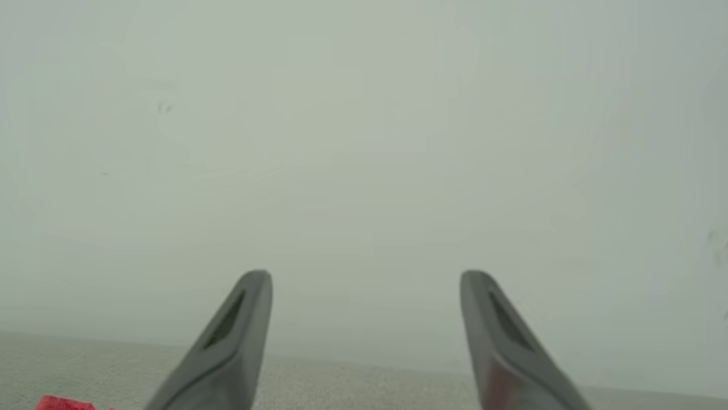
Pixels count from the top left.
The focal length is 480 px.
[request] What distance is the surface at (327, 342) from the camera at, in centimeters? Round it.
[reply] About 67 cm
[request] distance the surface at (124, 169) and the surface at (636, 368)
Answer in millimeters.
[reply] About 750 mm
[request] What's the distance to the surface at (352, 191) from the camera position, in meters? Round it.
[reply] About 0.63 m
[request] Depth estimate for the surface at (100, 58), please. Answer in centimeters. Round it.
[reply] About 65 cm
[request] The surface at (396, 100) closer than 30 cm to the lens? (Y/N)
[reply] N
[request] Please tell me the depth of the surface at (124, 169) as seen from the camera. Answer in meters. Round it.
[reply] About 0.67 m
